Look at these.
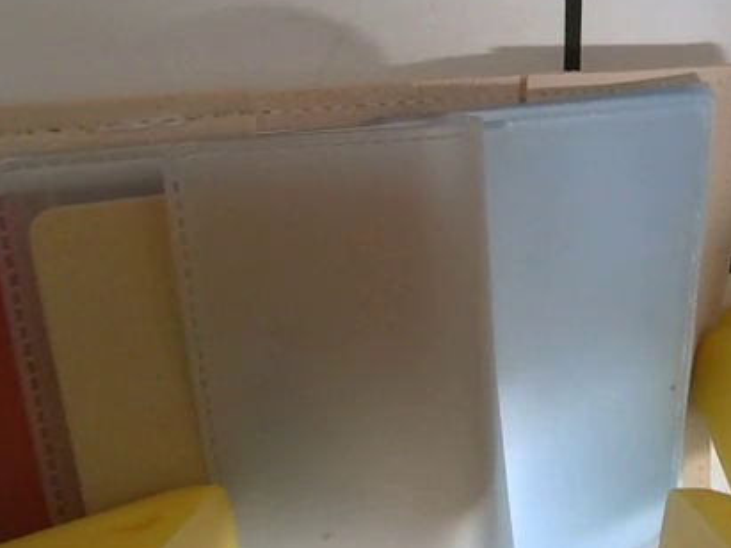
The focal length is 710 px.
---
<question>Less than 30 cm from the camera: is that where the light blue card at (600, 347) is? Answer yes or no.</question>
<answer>Yes.</answer>
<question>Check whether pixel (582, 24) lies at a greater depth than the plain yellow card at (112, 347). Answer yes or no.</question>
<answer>Yes.</answer>
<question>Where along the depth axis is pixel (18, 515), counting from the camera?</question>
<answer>8.8 cm.</answer>
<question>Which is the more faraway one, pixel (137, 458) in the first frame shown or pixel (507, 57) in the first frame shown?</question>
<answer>Pixel (507, 57) in the first frame shown.</answer>
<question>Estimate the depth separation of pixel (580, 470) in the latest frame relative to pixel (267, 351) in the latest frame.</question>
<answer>3.9 cm.</answer>
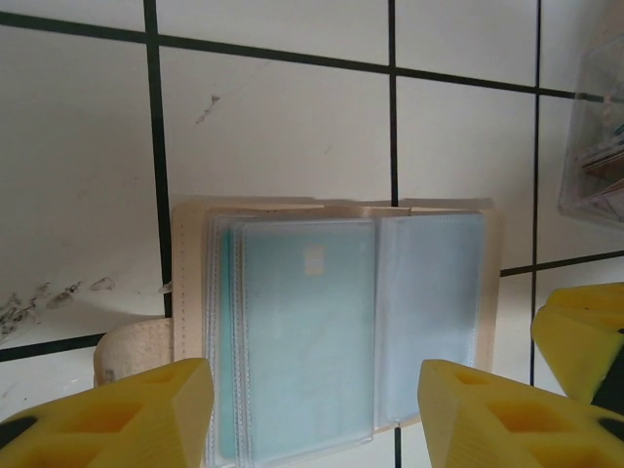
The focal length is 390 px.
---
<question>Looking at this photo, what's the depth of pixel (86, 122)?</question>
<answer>12.2 cm.</answer>
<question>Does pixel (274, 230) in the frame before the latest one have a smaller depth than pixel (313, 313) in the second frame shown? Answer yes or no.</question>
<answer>Yes.</answer>
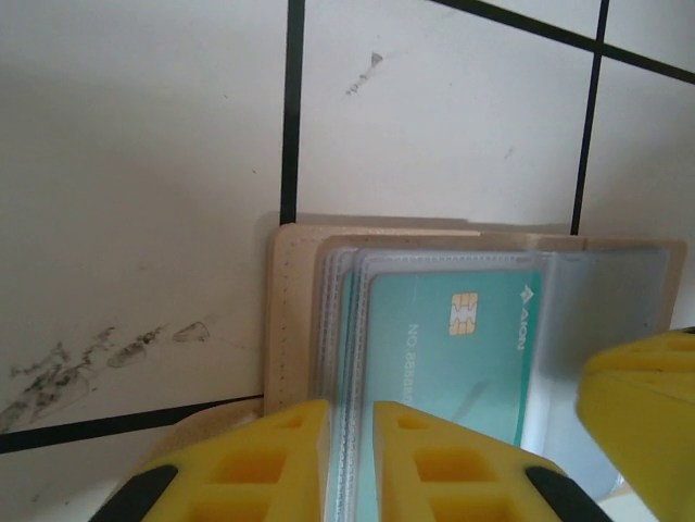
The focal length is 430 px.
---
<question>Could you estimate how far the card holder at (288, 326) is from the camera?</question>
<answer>9.9 cm.</answer>
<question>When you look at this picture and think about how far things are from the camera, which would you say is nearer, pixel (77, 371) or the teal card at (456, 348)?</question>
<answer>Pixel (77, 371).</answer>
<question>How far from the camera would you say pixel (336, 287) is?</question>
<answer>10.1 cm.</answer>
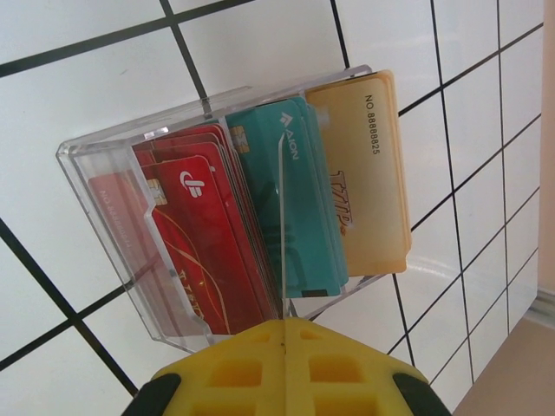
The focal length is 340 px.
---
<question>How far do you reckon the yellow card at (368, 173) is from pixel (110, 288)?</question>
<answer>12.9 cm.</answer>
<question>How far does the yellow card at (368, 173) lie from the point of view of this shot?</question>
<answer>15.0 cm.</answer>
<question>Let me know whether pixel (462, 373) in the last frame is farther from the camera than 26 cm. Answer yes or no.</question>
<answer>Yes.</answer>
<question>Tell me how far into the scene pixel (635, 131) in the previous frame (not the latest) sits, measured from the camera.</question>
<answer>14.7 cm.</answer>
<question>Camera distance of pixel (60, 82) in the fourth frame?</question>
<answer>13.2 cm.</answer>
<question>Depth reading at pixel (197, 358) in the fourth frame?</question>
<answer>6.9 cm.</answer>
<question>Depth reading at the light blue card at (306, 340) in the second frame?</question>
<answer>15.4 cm.</answer>
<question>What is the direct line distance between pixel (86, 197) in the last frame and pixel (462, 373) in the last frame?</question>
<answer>46.6 cm.</answer>
